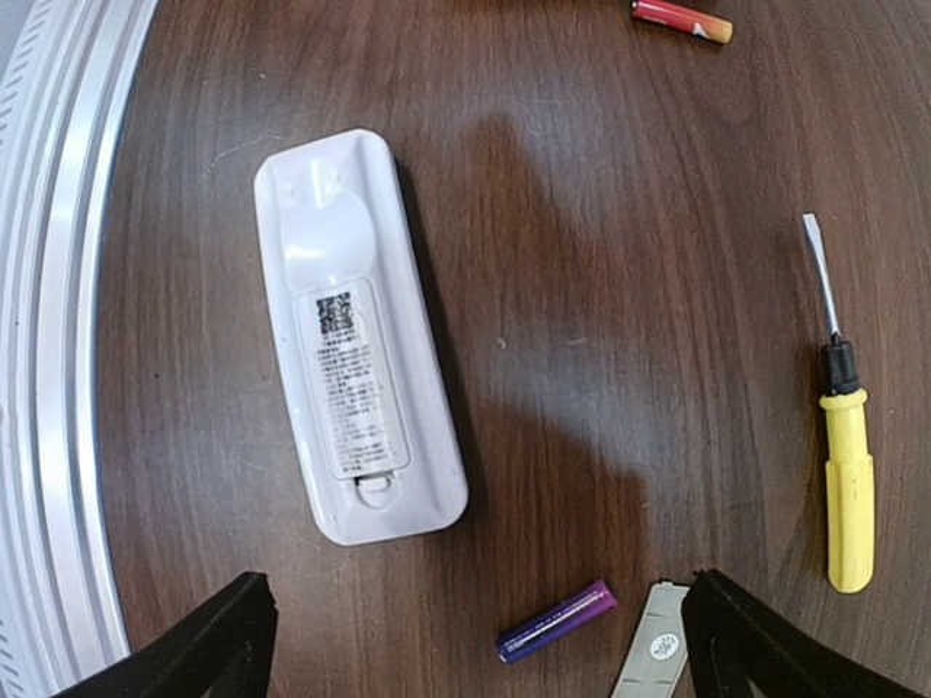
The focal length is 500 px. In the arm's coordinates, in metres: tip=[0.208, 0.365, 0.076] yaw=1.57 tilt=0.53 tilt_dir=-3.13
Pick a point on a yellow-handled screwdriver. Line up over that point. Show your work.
Yellow-handled screwdriver: pixel (851, 500)
Going straight down, the gripper lands at: (482, 534)
Error right in the picture ≈ 0.138 m
Error up in the picture ≈ 0.000 m
Picture right, in the arm's axes = (cos(yaw), sin(yaw)) = (cos(1.57), sin(1.57)) = (0.001, 1.000)
Picture up, in the arm's axes = (-sin(yaw), cos(yaw)) = (-1.000, 0.001)
Move = error right * picture right + error up * picture up = 0.138 * (0.001, 1.000) + 0.000 * (-1.000, 0.001) = (0.000, 0.138) m
Target = tip + move = (0.208, 0.365) + (0.000, 0.138) = (0.208, 0.503) m
Distance to move = sqrt(0.000^2 + 0.138^2) = 0.138 m
Already lined up (within 0.02 m)? 0.138 >= 0.02, so no
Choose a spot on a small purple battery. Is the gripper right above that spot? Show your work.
Small purple battery: pixel (521, 640)
Going straight down, the gripper lands at: (482, 534)
Error right in the picture ≈ 0.013 m
Error up in the picture ≈ -0.037 m
Picture right, in the arm's axes = (cos(yaw), sin(yaw)) = (cos(1.57), sin(1.57)) = (0.001, 1.000)
Picture up, in the arm's axes = (-sin(yaw), cos(yaw)) = (-1.000, 0.001)
Move = error right * picture right + error up * picture up = 0.013 * (0.001, 1.000) + (-0.037) * (-1.000, 0.001) = (0.037, 0.013) m
Target = tip + move = (0.208, 0.365) + (0.037, 0.013) = (0.245, 0.378) m
Distance to move = sqrt(0.037^2 + 0.013^2) = 0.039 m
Lined up (within 0.02 m)? 0.039 >= 0.02, so no
